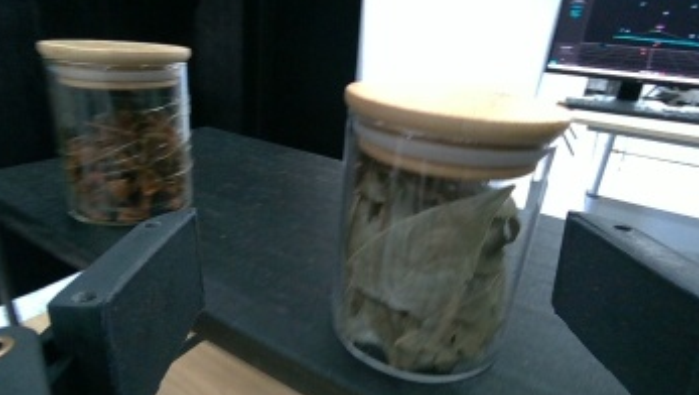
Q: What distance is the lit monitor near (665, 17) from the camera at? Report lengths in centimetres.
A: 145.5 cm
Q: What distance is the spot at pixel (478, 43) from the camera at? Report lengths in centimetres.
A: 164.6 cm
Q: What distance is the spot at pixel (601, 63) from the camera at? Report lengths in centimetres.
A: 155.9 cm
